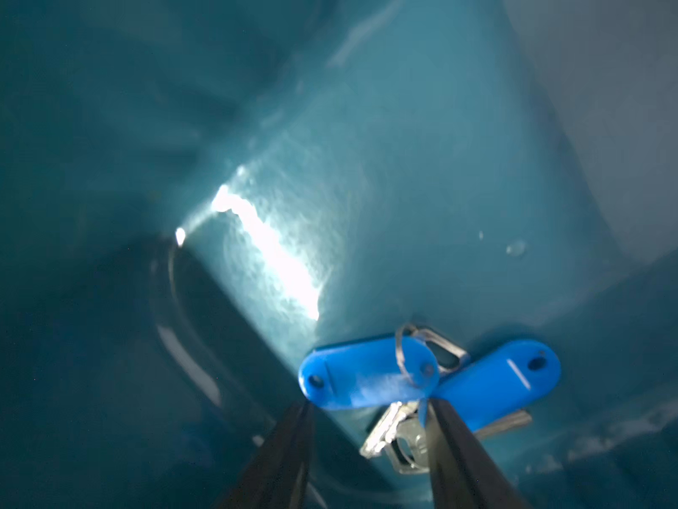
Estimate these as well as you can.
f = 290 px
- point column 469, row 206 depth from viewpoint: 8 cm
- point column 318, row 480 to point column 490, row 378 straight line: 7 cm
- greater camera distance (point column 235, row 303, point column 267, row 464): Point column 235, row 303
